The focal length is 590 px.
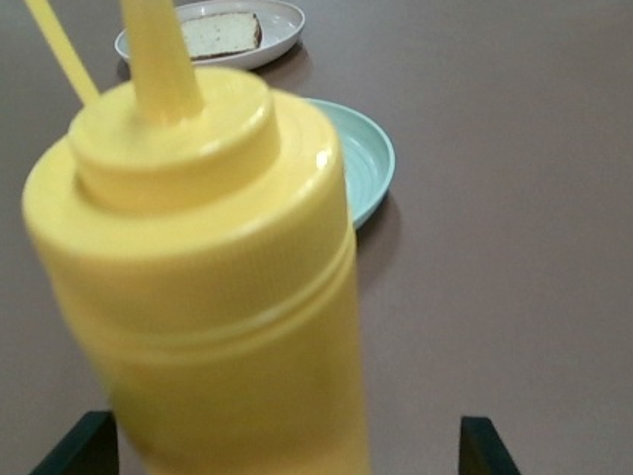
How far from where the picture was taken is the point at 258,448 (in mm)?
124

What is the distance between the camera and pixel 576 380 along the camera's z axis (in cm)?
25.5

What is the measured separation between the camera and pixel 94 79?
23.09 inches

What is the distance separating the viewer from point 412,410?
25.2 cm

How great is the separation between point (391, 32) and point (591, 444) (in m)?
0.493

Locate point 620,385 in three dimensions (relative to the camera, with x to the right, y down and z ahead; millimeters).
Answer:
(132, 64, 251)

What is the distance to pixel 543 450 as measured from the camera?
0.231 metres

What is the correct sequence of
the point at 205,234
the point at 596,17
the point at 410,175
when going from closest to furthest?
the point at 205,234 < the point at 410,175 < the point at 596,17

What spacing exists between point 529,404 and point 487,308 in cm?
5.8

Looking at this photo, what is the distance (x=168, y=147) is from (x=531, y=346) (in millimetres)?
226

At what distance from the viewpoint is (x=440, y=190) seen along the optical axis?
0.379 m

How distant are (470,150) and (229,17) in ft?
1.218

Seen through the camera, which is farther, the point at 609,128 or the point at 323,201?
the point at 609,128

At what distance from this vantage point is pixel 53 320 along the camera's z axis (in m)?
0.318

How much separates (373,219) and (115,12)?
57.3 centimetres

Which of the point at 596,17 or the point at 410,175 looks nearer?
the point at 410,175

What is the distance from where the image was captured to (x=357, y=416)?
147mm

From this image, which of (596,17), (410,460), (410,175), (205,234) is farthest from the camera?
(596,17)

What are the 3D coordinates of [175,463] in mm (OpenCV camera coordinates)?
(-30, 48, 127)

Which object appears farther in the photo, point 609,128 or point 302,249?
point 609,128

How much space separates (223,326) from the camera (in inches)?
3.91

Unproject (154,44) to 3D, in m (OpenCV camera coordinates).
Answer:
(-0.027, -0.032, 0.096)

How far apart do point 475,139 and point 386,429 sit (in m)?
0.253
